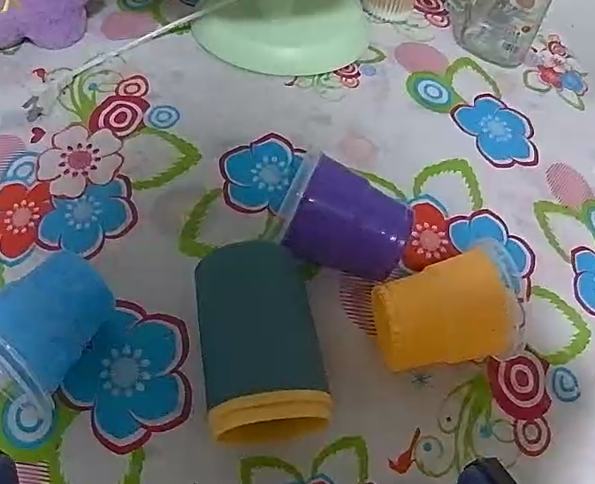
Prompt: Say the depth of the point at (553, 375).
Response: around 0.347 m

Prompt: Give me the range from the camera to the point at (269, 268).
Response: around 0.306 m

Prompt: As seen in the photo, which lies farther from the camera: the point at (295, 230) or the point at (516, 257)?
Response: the point at (516, 257)

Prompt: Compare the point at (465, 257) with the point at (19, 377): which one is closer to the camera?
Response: the point at (19, 377)

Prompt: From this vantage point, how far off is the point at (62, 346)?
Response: around 0.273 m

